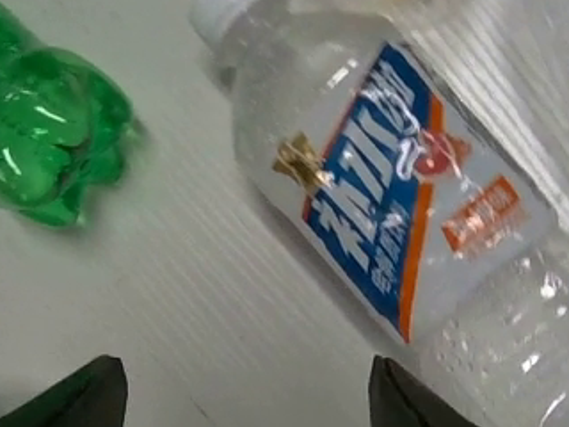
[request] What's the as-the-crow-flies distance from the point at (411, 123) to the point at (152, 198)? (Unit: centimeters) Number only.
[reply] 12.1
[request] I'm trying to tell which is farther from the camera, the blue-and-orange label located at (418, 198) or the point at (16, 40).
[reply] point at (16, 40)
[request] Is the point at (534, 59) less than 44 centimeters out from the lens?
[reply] Yes
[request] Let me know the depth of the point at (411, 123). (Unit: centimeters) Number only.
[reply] 20.1
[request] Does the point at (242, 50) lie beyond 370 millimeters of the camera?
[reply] No
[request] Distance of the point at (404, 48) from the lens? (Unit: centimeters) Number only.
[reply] 21.2
